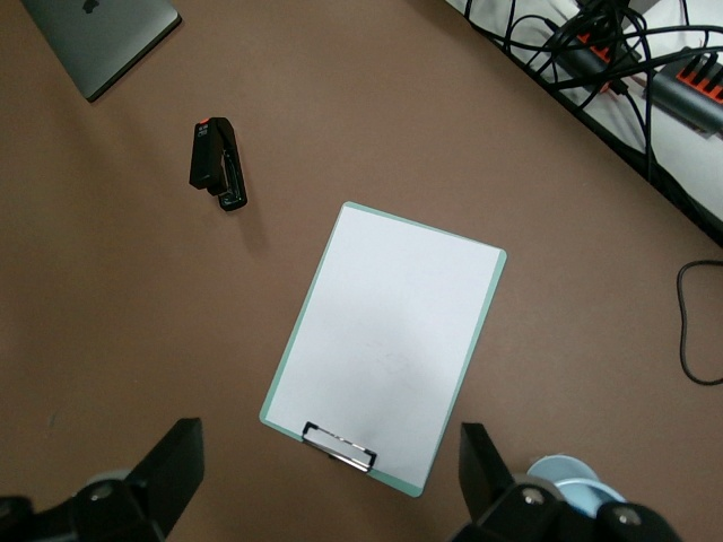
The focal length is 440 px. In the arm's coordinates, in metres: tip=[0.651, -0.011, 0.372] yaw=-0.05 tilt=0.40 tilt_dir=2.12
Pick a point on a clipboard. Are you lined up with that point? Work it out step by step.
Clipboard: pixel (365, 388)
Spot straight below the gripper: (426, 384)
Gap right in the picture ≈ -0.075 m
Gap up in the picture ≈ -0.005 m
Picture right, in the arm's axes = (cos(yaw), sin(yaw)) = (cos(-0.05), sin(-0.05)) = (0.999, -0.050)
Picture up, in the arm's axes = (-sin(yaw), cos(yaw)) = (0.050, 0.999)
Move = gap right × picture right + gap up × picture up = -0.075 × (0.999, -0.050) + (-0.005) × (0.050, 0.999) = (-0.075, -0.001) m
Goal = tip + move = (0.651, -0.011) + (-0.075, -0.001) = (0.576, -0.012) m
Length of the move = √((-0.075)² + (-0.001)²) = 0.075 m
Lined up (within 0.02 m)? 0.075 ≥ 0.02, so no
